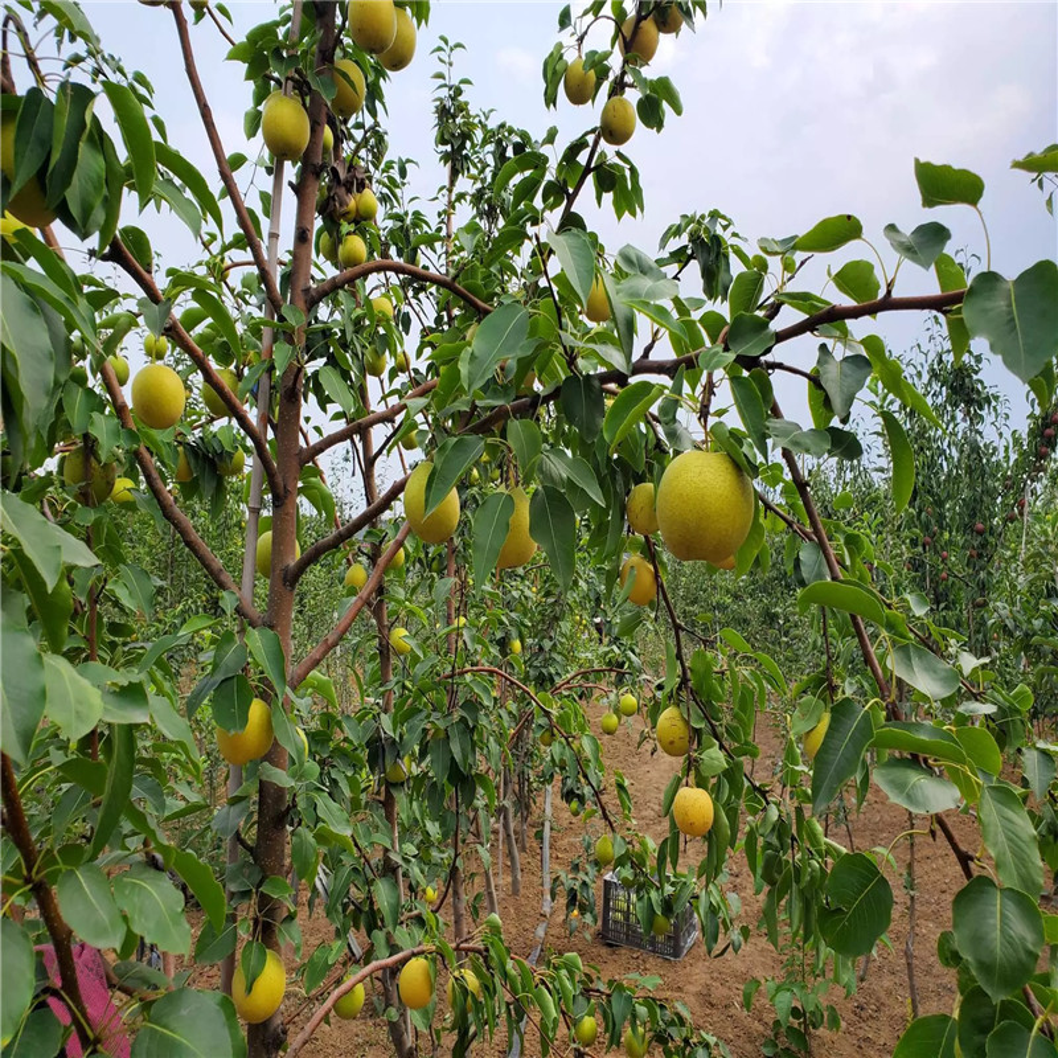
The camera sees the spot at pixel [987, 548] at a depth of 518.0 centimeters.
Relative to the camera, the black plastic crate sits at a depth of 372.8 centimeters.
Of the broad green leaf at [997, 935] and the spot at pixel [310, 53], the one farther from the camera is the spot at pixel [310, 53].
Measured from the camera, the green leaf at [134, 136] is 81.9 centimeters away.
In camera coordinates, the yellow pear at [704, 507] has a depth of 91.5 centimeters.
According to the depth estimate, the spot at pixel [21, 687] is 64.5 centimeters from the camera.
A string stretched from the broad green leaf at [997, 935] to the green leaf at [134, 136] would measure 95.3 centimeters.
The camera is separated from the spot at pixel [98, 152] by 81.5 centimeters.
